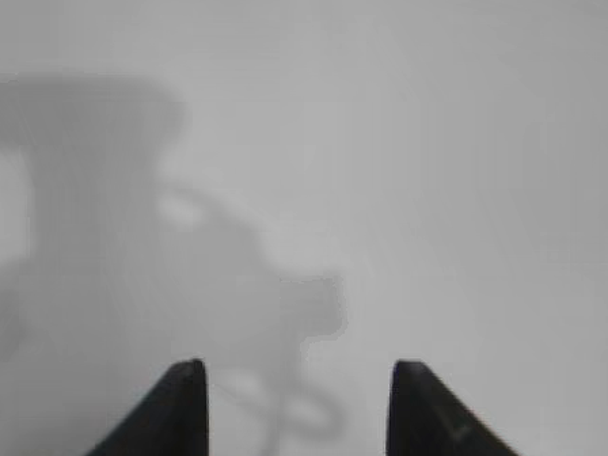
Range to the point at column 292, row 311? Answer in a sentence.
Answer:
It's 25.4 centimetres away.
What's the range from the camera to the point at column 561, row 326? Answer in a sentence.
Answer:
It's 25.1 centimetres away.
Depth estimate for the point at column 75, row 30, please. Answer in a sentence.
Answer:
The point at column 75, row 30 sits about 27.4 centimetres away.
Tell me how far into the scene the point at column 597, row 64 sits, measured from the camera. Tell me briefly.
Answer:
Depth: 26.8 centimetres.
Between the point at column 257, row 225 and the point at column 561, row 326, what's the distance? Tell me briefly.
Answer:
Looks like 11.9 centimetres.
What distance is the point at column 257, row 225 from the camera at? Tell me briefly.
Answer:
Around 25.9 centimetres.
What's the z-distance of the point at column 186, row 410 from the camera? Answer in a sentence.
Answer:
It's about 9.7 centimetres away.
